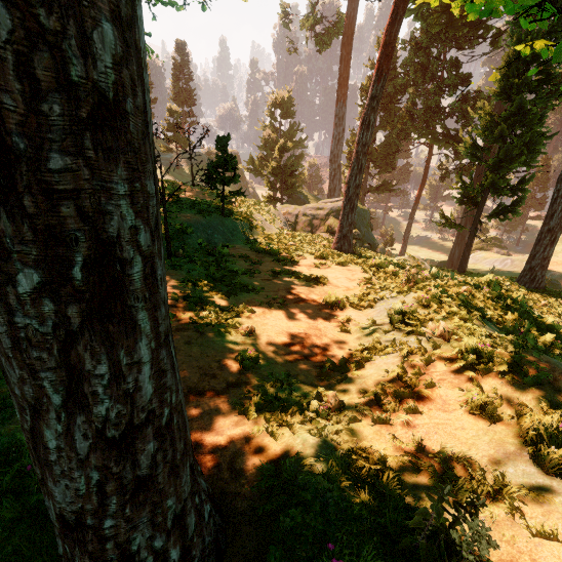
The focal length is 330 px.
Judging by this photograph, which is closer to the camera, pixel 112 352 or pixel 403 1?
pixel 112 352

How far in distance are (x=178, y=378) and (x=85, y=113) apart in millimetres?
1687

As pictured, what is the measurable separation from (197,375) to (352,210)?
12.5m

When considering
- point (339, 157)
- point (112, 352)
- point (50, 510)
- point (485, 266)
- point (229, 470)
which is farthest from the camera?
point (485, 266)

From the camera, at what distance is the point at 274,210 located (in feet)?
83.9

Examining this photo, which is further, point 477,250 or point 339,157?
point 477,250

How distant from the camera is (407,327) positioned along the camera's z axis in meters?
6.86

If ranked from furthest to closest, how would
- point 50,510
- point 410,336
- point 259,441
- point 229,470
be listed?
point 410,336 → point 259,441 → point 229,470 → point 50,510

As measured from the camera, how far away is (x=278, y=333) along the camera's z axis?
7277 mm

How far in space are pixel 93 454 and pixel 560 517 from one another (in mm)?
4074

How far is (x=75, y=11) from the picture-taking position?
120 cm

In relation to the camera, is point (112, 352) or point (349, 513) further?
point (349, 513)

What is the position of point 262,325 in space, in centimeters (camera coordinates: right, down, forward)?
(-44, 106, 758)

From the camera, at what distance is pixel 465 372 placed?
5300 millimetres

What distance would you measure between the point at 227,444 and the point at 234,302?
489cm

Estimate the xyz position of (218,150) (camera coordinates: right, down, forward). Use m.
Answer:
(-2.76, -5.77, 14.89)

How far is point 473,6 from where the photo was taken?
2.83m

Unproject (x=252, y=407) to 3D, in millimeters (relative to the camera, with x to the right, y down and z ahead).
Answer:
(-421, 1905, 4825)

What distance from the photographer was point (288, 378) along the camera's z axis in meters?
5.68

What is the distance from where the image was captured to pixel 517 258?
123 ft

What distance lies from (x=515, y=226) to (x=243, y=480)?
74.1 m

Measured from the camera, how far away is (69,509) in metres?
1.96

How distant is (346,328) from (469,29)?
35911 millimetres
